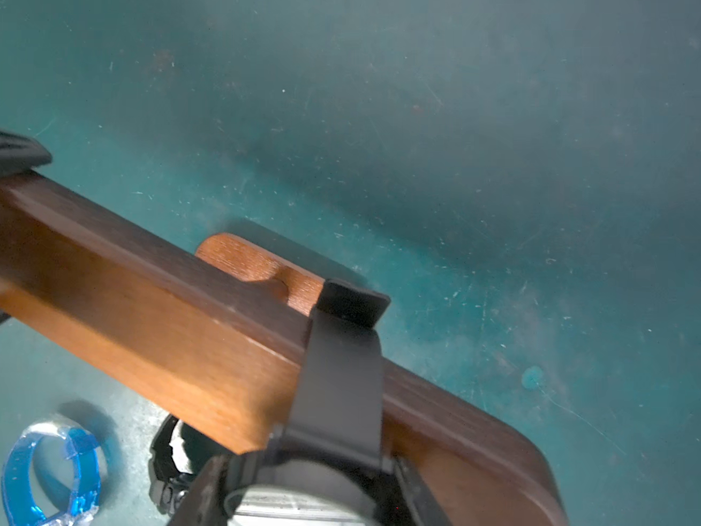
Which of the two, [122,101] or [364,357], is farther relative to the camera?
[122,101]

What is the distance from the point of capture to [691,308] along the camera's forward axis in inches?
10.32

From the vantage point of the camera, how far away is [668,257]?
0.26m

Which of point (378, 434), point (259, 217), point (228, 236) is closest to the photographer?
point (378, 434)

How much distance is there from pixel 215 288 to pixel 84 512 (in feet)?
0.81

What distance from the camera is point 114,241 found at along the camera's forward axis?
10.1 cm

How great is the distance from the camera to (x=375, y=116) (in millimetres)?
273

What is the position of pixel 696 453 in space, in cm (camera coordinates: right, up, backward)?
(21.4, -11.3, -25.5)

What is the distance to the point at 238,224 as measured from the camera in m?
0.27

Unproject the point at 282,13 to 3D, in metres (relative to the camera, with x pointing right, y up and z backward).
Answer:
(-0.055, 0.180, -0.280)

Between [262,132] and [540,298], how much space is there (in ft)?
0.74

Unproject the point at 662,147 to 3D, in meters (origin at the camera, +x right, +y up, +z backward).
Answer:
(0.202, 0.070, -0.270)

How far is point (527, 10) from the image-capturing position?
279 millimetres

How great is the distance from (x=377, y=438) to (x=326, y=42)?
0.28 m

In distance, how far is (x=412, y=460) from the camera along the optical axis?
3.76 inches

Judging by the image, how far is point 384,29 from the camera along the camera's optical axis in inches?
10.96

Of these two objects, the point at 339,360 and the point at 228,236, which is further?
the point at 228,236

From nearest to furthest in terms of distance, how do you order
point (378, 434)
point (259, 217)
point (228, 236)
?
point (378, 434) → point (228, 236) → point (259, 217)

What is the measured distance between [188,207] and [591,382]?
11.96 inches

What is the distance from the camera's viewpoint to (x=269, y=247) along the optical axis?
10.37 inches

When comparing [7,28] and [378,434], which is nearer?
[378,434]

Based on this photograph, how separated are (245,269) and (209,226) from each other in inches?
2.02

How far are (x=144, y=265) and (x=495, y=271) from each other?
0.23 m
